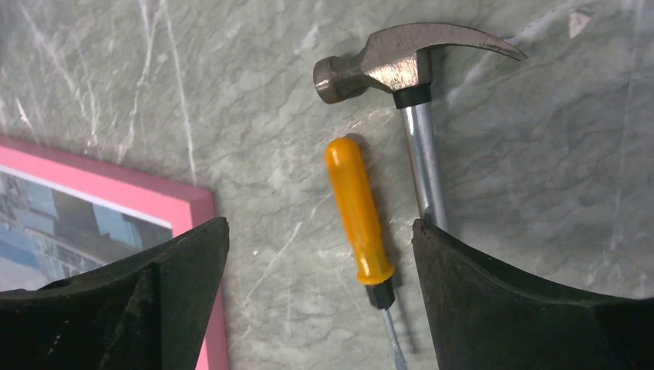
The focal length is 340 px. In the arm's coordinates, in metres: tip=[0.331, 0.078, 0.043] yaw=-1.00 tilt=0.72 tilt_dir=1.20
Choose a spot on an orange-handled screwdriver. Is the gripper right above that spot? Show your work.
Orange-handled screwdriver: at (344, 159)
Going straight down, the gripper lands at: (338, 211)
Gap right in the picture: about 0.002 m
Gap up in the picture: about 0.026 m
Picture right, in the arm's axes = (cos(yaw), sin(yaw)) = (cos(-1.00), sin(-1.00)) = (0.540, -0.841)
Picture up, in the arm's axes = (-sin(yaw), cos(yaw)) = (0.841, 0.540)
Move = gap right * picture right + gap up * picture up = 0.002 * (0.540, -0.841) + 0.026 * (0.841, 0.540) = (0.023, 0.012) m
Target = tip + move = (0.331, 0.078) + (0.023, 0.012) = (0.354, 0.090) m
Distance to move = sqrt(0.023^2 + 0.012^2) = 0.026 m
Lined up (within 0.02 m)? 0.026 >= 0.02, so no
